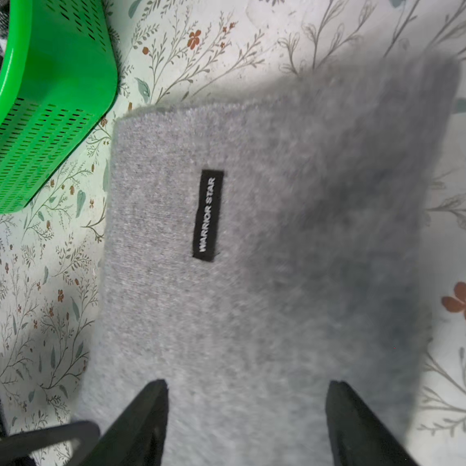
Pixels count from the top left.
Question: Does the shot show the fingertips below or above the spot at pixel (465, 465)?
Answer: above

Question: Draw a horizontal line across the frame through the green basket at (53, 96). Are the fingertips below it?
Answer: yes

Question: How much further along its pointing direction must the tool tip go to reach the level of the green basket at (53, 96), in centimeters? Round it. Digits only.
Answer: 20

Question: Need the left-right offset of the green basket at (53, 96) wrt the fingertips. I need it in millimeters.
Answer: 173 to the left

